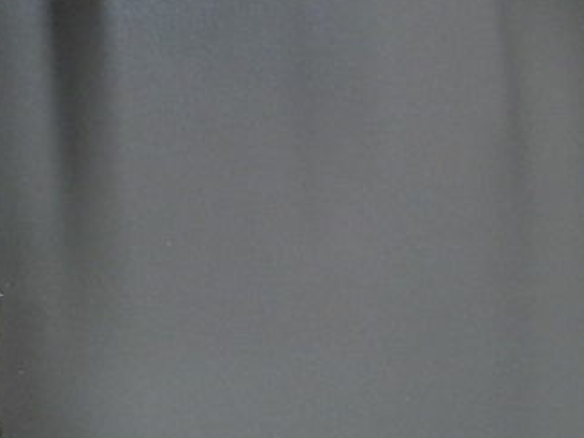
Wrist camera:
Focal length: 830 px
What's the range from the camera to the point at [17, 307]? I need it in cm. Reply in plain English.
It's roughly 35.2 cm from the lens.
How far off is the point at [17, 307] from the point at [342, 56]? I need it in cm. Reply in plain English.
That's roughly 18.3 cm.
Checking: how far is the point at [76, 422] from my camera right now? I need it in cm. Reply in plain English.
Approximately 35.1 cm.
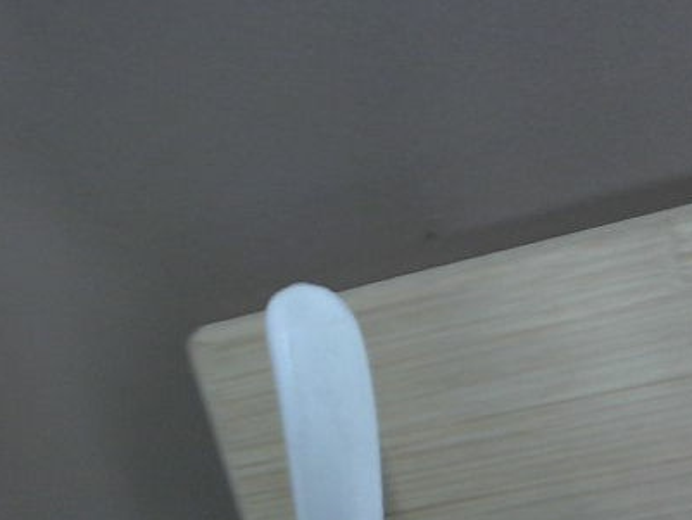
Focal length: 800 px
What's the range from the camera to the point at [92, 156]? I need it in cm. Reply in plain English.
It's roughly 24.3 cm from the lens.
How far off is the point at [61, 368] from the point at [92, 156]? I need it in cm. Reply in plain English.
That's roughly 7.0 cm.
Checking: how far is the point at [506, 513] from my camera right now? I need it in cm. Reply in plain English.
Approximately 23.6 cm.
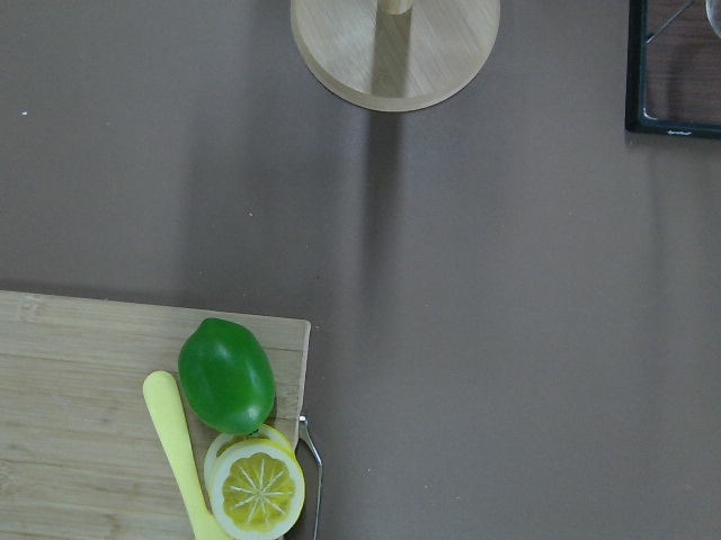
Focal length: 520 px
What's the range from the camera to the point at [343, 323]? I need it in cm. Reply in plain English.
It's roughly 35.9 cm from the lens.
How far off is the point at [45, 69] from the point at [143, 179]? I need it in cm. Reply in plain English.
That's roughly 11.3 cm.
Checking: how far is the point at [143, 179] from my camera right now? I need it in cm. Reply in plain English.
Approximately 37.1 cm.
